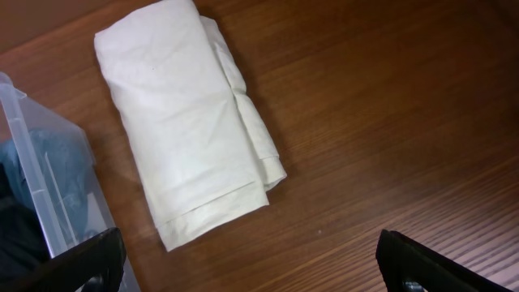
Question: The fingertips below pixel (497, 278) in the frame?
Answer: No.

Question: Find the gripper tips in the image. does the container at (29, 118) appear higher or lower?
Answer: The container at (29, 118) is higher in the image.

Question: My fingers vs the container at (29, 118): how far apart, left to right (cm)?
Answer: Close to 23.7 cm to the left.

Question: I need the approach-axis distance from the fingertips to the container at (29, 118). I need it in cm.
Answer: 18.4 cm.

